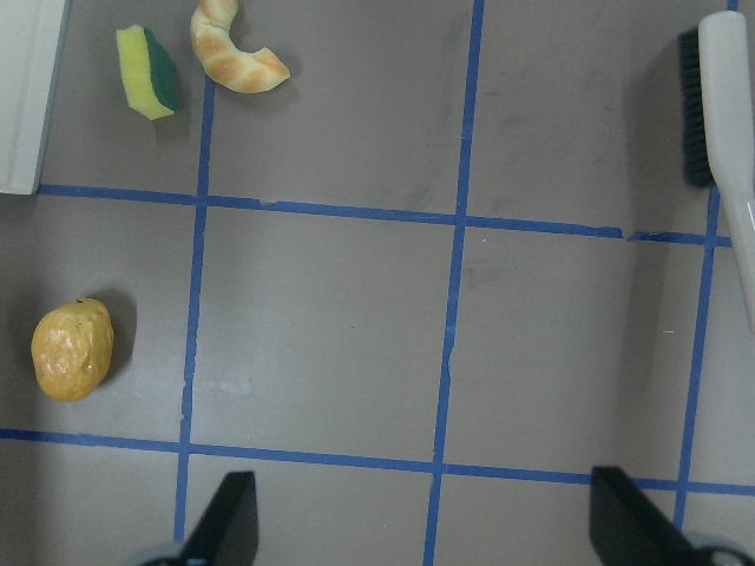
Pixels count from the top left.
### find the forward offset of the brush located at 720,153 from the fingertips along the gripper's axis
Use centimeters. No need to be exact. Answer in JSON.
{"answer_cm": 32}

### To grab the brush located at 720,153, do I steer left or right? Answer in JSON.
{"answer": "right"}

